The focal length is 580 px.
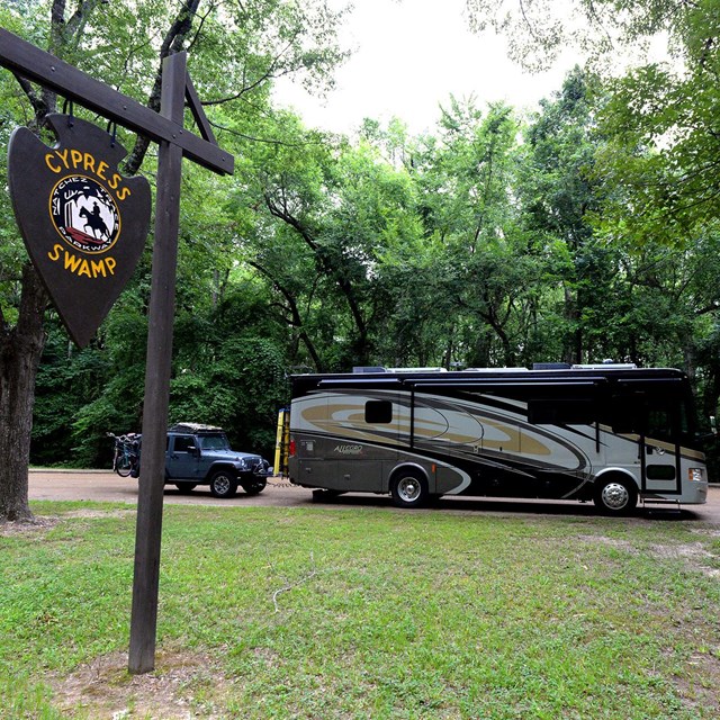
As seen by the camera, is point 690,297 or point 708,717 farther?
point 690,297

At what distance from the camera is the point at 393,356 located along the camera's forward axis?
75.6 ft

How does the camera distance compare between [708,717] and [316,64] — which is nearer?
[708,717]

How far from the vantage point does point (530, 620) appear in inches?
190

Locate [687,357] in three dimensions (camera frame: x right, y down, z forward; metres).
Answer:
(11.61, -0.10, 20.50)

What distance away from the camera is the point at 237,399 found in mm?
22156

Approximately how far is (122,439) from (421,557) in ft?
49.3

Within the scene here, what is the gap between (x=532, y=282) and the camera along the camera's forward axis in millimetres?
19625

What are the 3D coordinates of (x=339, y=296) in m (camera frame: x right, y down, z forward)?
(-0.89, -2.72, 24.73)

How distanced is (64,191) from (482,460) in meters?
10.8

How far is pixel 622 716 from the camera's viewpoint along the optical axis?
3271mm

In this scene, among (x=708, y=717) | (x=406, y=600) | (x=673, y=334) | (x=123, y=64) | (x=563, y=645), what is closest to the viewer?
(x=708, y=717)

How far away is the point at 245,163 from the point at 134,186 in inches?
669

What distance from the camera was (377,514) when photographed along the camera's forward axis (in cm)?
1165

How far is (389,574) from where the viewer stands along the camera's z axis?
6.30m

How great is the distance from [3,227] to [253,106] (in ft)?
19.4

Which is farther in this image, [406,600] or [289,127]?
[289,127]

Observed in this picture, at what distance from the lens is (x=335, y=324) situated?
84.1 ft

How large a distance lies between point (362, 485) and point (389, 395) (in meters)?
2.16

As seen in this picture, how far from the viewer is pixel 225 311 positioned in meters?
24.5

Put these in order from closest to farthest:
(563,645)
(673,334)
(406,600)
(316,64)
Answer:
1. (563,645)
2. (406,600)
3. (316,64)
4. (673,334)

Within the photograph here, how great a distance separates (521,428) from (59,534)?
888cm

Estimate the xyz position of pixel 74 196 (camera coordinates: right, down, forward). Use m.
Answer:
(-1.57, -0.90, 3.19)
